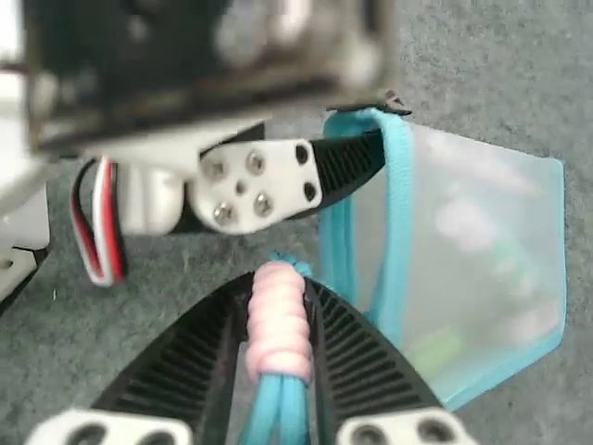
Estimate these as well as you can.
[INFO] the spot at (495, 27) camera distance: 316 mm
[INFO] depth at the spot at (225, 318): 109 mm
[INFO] the spot at (506, 399) depth value: 273 mm
[INFO] point-to-point distance the spot at (435, 304)–the spot at (506, 399): 83 mm
[INFO] point-to-point distance the spot at (550, 402)–the spot at (510, 236): 113 mm
